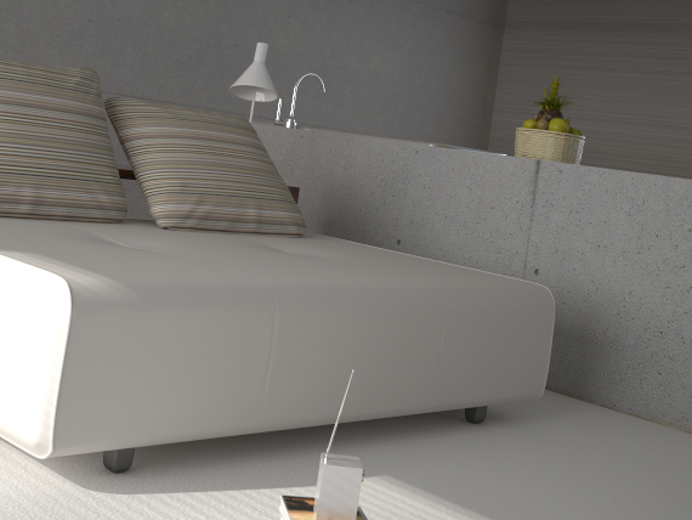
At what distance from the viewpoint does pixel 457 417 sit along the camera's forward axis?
13.6ft

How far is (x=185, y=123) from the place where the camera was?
4.58 meters

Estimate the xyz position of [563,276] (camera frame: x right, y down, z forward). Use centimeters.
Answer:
(98, 7, 488)

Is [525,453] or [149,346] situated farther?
[525,453]

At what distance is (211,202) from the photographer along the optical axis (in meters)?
4.40

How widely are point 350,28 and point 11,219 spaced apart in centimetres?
527

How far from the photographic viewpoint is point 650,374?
458 cm

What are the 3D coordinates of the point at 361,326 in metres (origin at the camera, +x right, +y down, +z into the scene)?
(0.05, 0.20, 3.40)

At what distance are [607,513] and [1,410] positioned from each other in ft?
5.62

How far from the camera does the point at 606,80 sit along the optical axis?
30.7ft

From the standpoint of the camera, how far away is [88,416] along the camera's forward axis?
275 centimetres

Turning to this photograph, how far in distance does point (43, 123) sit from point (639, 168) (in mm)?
6287

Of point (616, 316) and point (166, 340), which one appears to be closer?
point (166, 340)

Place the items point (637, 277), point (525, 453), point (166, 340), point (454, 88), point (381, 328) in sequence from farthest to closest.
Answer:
point (454, 88) → point (637, 277) → point (525, 453) → point (381, 328) → point (166, 340)

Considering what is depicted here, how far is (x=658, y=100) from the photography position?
9.00 m

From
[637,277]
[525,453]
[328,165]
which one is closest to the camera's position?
[525,453]

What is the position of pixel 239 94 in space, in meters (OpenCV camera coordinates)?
(-0.54, -0.83, 5.35)

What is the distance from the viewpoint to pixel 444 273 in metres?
4.11

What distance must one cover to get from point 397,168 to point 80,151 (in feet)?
6.44

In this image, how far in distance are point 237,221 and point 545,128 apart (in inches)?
67.3

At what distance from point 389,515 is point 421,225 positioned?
8.78ft

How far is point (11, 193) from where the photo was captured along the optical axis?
3.85m
